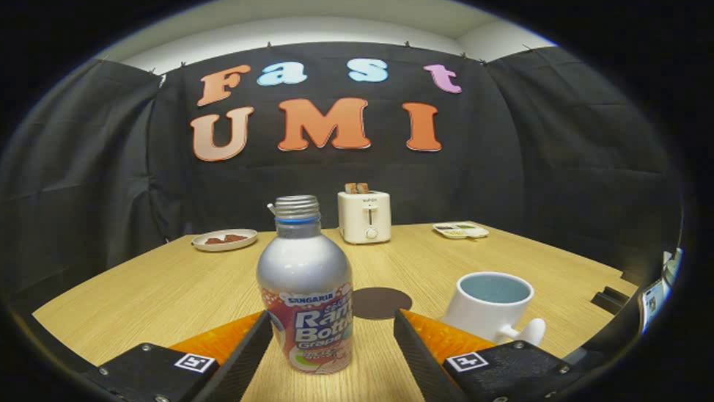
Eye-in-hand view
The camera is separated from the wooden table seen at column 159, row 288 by 287 millimetres.
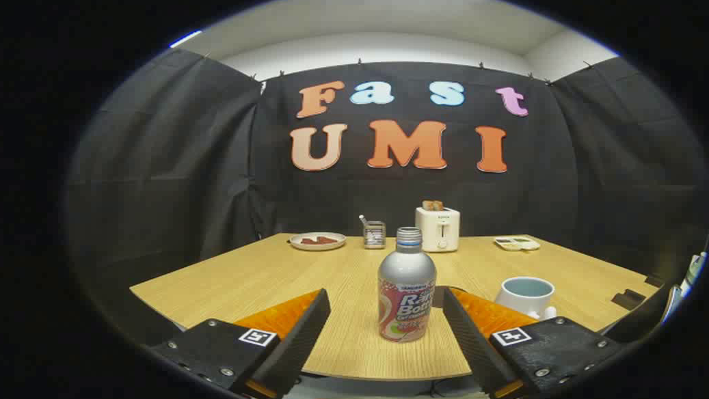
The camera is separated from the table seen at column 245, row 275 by 465 millimetres.
